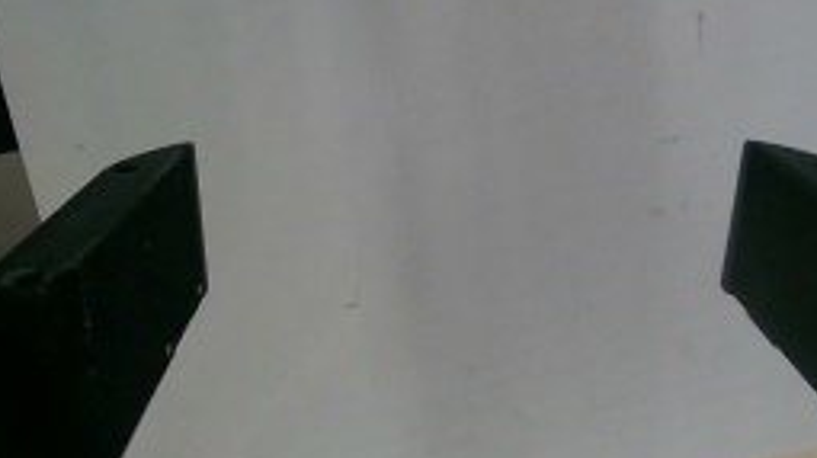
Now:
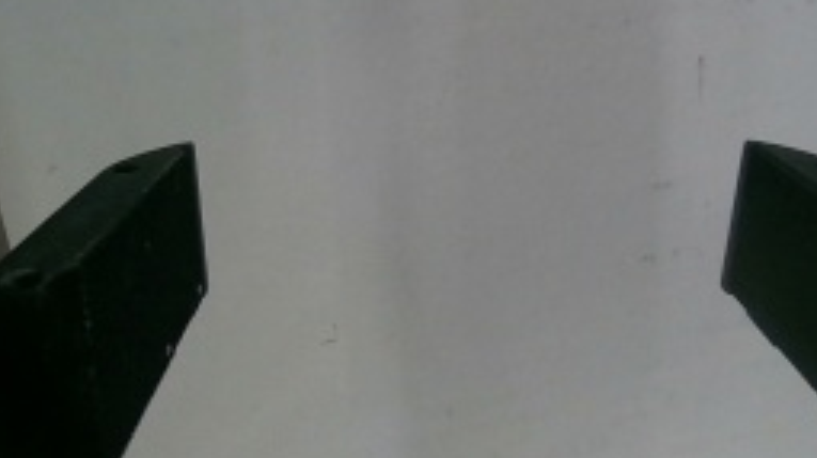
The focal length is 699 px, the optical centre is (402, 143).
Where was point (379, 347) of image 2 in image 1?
[401, 308]
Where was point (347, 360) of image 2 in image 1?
[370, 322]
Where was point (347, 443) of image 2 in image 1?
[373, 404]
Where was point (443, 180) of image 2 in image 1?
[456, 142]
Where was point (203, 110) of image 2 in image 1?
[223, 82]
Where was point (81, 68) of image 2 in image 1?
[106, 46]
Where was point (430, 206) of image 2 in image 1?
[444, 168]
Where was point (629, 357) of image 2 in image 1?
[644, 310]
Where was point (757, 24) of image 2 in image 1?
out of view
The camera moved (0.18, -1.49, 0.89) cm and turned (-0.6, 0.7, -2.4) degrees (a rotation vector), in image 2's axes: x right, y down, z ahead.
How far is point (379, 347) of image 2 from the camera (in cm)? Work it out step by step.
In image 1: (401, 308)
Lens distortion: small
With the camera's turn undone = (401, 308) rotated by (0.6, -0.7, 2.4) degrees = (386, 300)
Shift in y = 300 - 347 = -47 px
Pixels from centre = 300 - 143 = 157 px
Depth = (focal length * move down - pixels from centre * move ahead) / shift = (699 * (-1.49) - 157 * 0.89) / (-47) = (-1041.51 - 139.73) / (-47) = -1181.24 / (-47) = 25.1 cm
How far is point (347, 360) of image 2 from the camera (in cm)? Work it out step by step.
In image 1: (370, 322)
Lens distortion: small
With the camera's turn undone = (370, 322) rotated by (0.6, -0.7, 2.4) degrees = (354, 313)
Shift in y = 313 - 360 = -47 px
Pixels from centre = 313 - 143 = 170 px
Depth = (focal length * move down - pixels from centre * move ahead) / shift = (699 * (-1.49) - 170 * 0.89) / (-47) = (-1041.51 - 151.3) / (-47) = -1192.81 / (-47) = 25.4 cm
